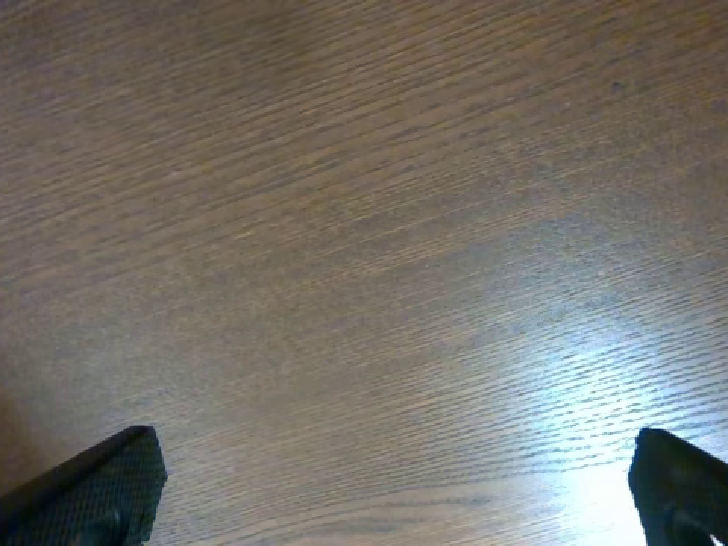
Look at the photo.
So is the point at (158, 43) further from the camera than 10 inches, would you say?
nope
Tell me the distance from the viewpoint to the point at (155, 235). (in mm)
214 millimetres or so.
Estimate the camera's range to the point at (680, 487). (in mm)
The point at (680, 487) sits about 76 millimetres away.
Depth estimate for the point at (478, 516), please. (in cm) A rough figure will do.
Close to 25 centimetres.
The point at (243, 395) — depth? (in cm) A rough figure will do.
I'd say 23 centimetres.
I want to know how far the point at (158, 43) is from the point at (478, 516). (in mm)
I get 260 millimetres.
